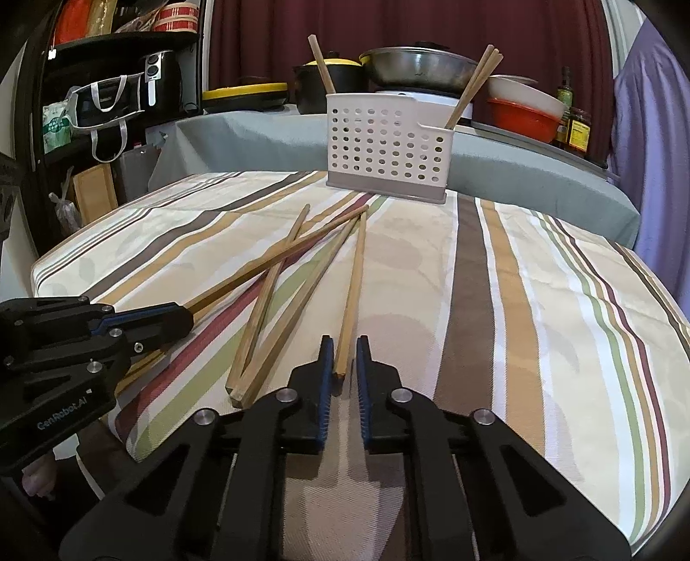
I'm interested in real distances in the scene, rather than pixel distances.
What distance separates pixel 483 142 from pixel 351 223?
1.239 ft

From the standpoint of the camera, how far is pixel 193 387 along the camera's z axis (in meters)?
0.106

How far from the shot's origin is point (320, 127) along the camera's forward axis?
0.526 m

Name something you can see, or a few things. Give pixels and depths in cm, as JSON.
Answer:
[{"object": "holder", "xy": [388, 147], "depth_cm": 32.4}]

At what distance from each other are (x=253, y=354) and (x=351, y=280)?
83 mm

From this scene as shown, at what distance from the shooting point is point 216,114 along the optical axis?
59.2 cm

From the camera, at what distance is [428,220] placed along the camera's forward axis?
0.285 metres

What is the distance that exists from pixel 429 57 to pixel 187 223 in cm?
53.9

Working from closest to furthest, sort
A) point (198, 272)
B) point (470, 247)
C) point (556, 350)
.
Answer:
point (556, 350)
point (198, 272)
point (470, 247)

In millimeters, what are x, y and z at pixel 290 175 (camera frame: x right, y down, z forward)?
(-99, -187, 452)

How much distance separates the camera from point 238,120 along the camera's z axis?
0.575 meters

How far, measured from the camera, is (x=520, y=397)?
10.3cm

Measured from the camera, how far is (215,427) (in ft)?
0.198

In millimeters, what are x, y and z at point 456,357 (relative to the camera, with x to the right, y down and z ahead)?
(59, 42, 128)

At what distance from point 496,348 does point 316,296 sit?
115mm

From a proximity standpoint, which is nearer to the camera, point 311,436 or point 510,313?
point 311,436

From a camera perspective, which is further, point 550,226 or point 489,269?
point 550,226

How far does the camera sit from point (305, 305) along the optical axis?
0.161 meters
